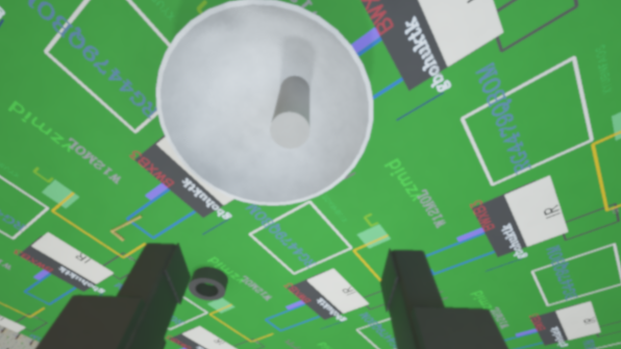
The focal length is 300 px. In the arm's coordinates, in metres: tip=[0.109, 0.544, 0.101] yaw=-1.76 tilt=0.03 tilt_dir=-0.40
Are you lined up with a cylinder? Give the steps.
Cylinder: at (292, 114)
Spot straight below the gripper: (297, 107)
Offset right in the image ≈ -0.001 m
Offset up in the image ≈ 0.027 m (as if seen from straight overhead; perspective puts the point's pixel below the landing spot)
Image right, in the arm's axes = (cos(yaw), sin(yaw)) = (cos(-1.76), sin(-1.76)) = (-0.188, -0.982)
Image up, in the arm's axes = (-sin(yaw), cos(yaw)) = (0.982, -0.188)
Move = offset right · image right + offset up · image up = -0.001 · (-0.188, -0.982) + 0.027 · (0.982, -0.188) = (0.027, -0.004) m
New position = tip + move = (0.109, 0.544) + (0.027, -0.004) = (0.136, 0.540) m
Length of the move = √(0.027² + (-0.004)²) = 0.027 m
Lined up (within 0.02 m)? 0.027 ≥ 0.02, so no
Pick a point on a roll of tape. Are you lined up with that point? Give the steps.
Roll of tape: at (207, 289)
Spot straight below the gripper: (297, 107)
Offset right in the image ≈ -0.130 m
Offset up in the image ≈ -0.273 m
Image right, in the arm's axes = (cos(yaw), sin(yaw)) = (cos(-1.76), sin(-1.76)) = (-0.188, -0.982)
Image up, in the arm's axes = (-sin(yaw), cos(yaw)) = (0.982, -0.188)
Move = offset right · image right + offset up · image up = -0.130 · (-0.188, -0.982) + (-0.273) · (0.982, -0.188) = (-0.244, 0.179) m
New position = tip + move = (0.109, 0.544) + (-0.244, 0.179) = (-0.135, 0.723) m
Length of the move = √((-0.244)² + 0.179²) = 0.303 m
Lined up (within 0.02 m)? 0.303 ≥ 0.02, so no
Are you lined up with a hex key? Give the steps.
Hex key: at (123, 225)
Spot straight below the gripper: (297, 107)
Offset right in the image ≈ -0.216 m
Offset up in the image ≈ -0.155 m
Image right, in the arm's axes = (cos(yaw), sin(yaw)) = (cos(-1.76), sin(-1.76)) = (-0.188, -0.982)
Image up, in the arm's axes = (-sin(yaw), cos(yaw)) = (0.982, -0.188)
Move = offset right · image right + offset up · image up = -0.216 · (-0.188, -0.982) + (-0.155) · (0.982, -0.188) = (-0.112, 0.241) m
New position = tip + move = (0.109, 0.544) + (-0.112, 0.241) = (-0.003, 0.785) m
Length of the move = √((-0.112)² + 0.241²) = 0.266 m
Lined up (within 0.02 m)? 0.266 ≥ 0.02, so no
